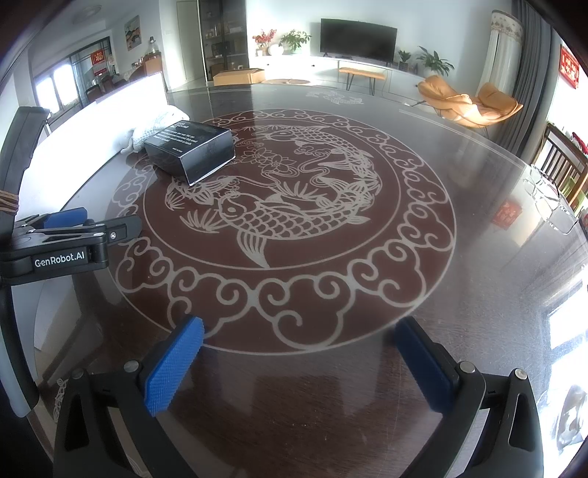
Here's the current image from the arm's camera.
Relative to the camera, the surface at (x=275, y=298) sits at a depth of 0.124 m.
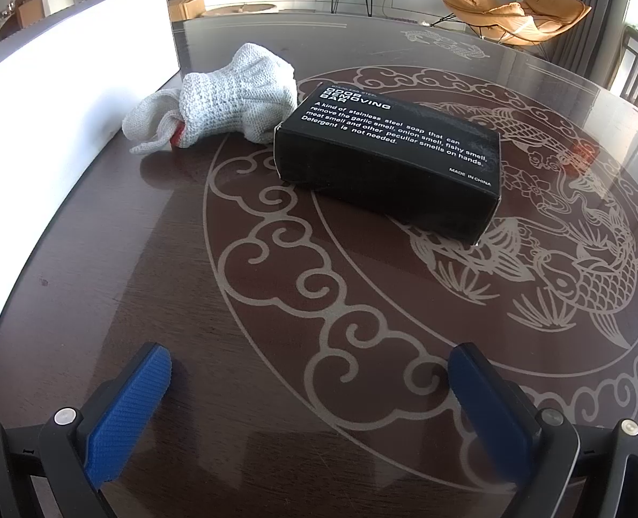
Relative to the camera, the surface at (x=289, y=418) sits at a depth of 0.104 m.
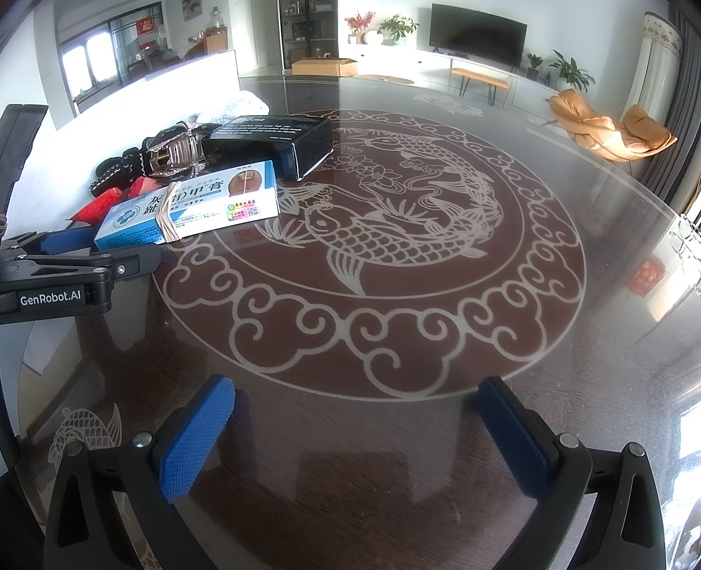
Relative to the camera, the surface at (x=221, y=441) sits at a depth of 0.097 m.
